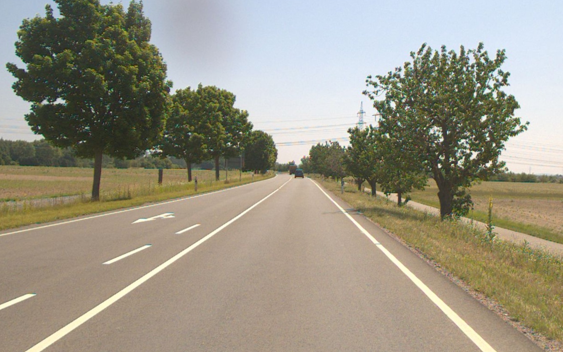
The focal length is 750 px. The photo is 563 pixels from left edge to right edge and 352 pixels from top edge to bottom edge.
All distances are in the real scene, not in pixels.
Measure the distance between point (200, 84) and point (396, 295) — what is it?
60633 mm

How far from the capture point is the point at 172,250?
1433cm

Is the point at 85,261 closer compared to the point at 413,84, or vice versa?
the point at 85,261

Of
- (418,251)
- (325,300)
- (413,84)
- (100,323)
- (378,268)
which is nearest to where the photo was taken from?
(100,323)

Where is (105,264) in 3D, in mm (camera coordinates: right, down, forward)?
(-2807, 1355, 12193)

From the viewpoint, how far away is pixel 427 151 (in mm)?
28315

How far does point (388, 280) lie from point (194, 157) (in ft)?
195

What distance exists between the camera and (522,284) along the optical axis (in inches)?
410

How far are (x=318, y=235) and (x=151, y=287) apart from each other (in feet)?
27.0

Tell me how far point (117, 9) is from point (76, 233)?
2205 cm

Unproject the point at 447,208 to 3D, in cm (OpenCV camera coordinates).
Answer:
(645, 121, 2871)

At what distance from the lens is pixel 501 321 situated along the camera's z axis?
299 inches

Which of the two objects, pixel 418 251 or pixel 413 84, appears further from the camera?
pixel 413 84

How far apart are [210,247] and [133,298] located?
19.1 feet

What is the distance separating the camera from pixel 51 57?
3521 centimetres

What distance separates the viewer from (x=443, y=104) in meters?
28.0

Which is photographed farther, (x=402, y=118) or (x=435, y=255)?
(x=402, y=118)

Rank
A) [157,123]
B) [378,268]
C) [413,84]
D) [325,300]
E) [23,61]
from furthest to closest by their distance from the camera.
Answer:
[157,123] > [23,61] > [413,84] > [378,268] > [325,300]

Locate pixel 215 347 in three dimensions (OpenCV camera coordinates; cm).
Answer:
(-57, 142, 656)

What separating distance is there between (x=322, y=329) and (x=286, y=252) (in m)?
6.96

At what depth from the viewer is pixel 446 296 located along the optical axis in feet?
30.1

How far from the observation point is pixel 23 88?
35839 millimetres

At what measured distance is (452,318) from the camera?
25.4ft
